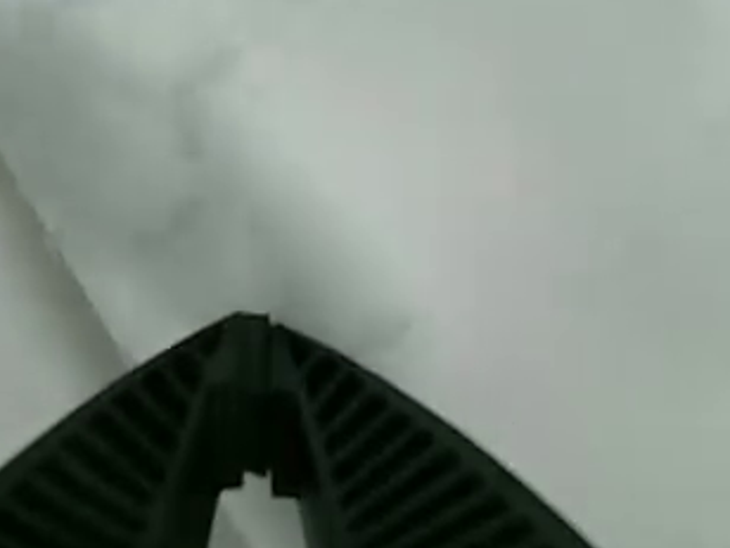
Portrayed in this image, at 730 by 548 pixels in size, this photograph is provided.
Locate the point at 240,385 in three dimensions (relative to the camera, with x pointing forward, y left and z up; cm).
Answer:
(11.7, 1.4, -1.2)

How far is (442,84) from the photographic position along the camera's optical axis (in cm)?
16.6

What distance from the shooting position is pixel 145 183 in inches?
6.32

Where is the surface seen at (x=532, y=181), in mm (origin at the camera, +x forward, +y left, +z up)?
(168, -26, 14)

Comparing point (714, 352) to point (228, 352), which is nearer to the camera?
point (228, 352)

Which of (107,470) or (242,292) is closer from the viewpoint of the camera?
(107,470)

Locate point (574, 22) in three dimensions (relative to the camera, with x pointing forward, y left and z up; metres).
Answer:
(0.166, -0.033, 0.039)

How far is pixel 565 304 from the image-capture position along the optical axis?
169 millimetres

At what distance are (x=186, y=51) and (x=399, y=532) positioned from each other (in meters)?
0.091

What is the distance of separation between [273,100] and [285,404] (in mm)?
61

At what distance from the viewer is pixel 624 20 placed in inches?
6.55

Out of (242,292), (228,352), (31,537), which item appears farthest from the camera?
(242,292)

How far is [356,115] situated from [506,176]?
2.5cm

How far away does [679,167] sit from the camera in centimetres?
16.9

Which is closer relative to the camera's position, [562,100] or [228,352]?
[228,352]

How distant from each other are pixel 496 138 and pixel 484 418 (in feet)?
0.143

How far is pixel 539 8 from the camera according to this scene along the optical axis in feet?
0.543

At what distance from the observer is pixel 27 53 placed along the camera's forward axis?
159 mm

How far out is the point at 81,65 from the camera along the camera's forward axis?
15.9 centimetres

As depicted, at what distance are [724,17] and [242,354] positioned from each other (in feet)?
0.316

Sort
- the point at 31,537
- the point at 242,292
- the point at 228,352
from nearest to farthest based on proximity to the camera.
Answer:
1. the point at 31,537
2. the point at 228,352
3. the point at 242,292

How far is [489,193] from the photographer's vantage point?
6.59 inches

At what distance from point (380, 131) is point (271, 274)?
28 millimetres
